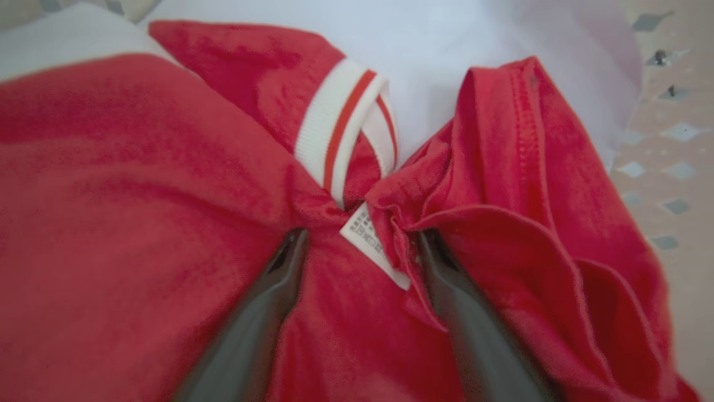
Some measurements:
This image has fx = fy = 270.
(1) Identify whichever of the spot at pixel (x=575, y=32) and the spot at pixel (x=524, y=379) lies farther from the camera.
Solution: The spot at pixel (x=575, y=32).
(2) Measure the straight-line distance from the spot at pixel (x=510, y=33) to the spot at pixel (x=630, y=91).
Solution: 14.5 centimetres.
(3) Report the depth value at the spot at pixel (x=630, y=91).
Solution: 23.4 centimetres.
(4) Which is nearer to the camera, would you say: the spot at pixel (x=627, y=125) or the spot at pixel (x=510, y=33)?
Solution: The spot at pixel (x=510, y=33).
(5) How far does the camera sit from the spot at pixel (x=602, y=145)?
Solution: 23.6 centimetres.
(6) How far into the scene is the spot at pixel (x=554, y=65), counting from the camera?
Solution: 20.9 centimetres.
